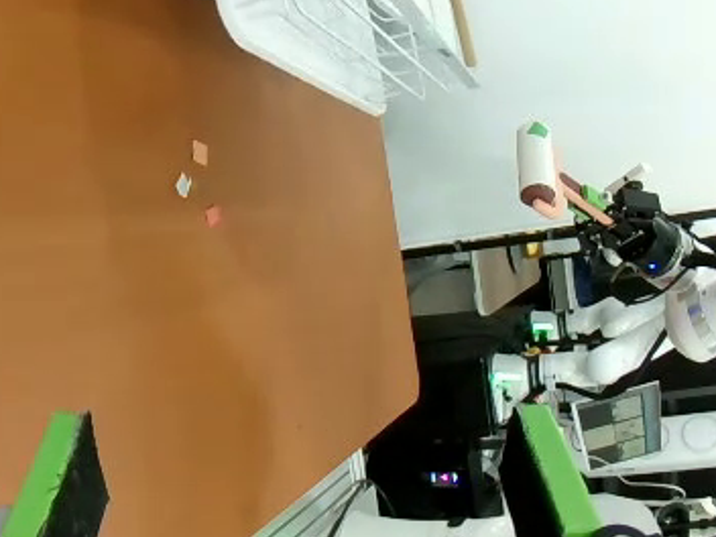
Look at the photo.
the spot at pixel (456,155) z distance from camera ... 2.6 m
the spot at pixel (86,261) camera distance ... 0.6 m
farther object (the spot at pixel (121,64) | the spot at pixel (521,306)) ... the spot at pixel (521,306)
